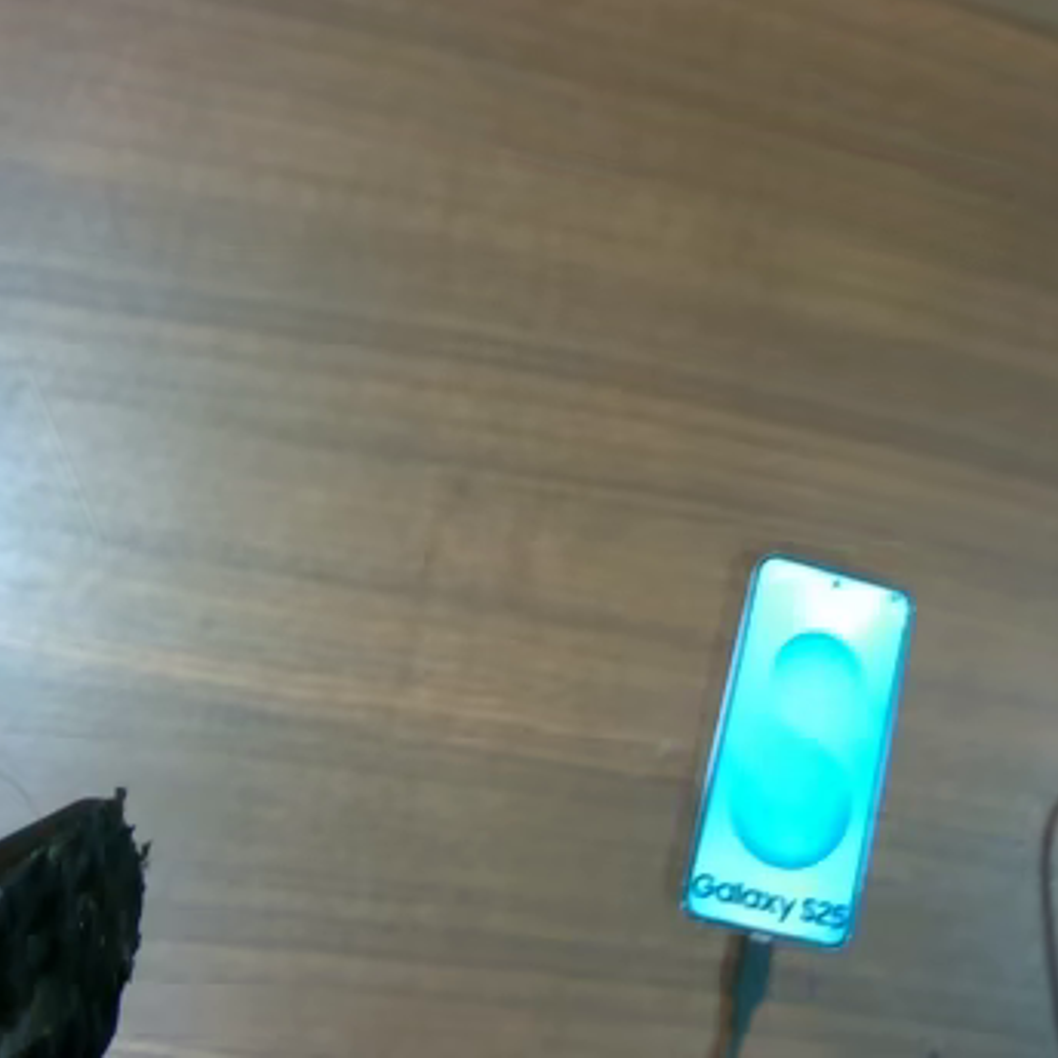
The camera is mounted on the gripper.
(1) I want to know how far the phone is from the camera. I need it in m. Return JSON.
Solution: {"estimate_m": 0.401}
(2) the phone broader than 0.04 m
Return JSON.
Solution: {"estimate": true}
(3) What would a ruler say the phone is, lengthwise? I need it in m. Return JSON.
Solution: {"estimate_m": 0.146}
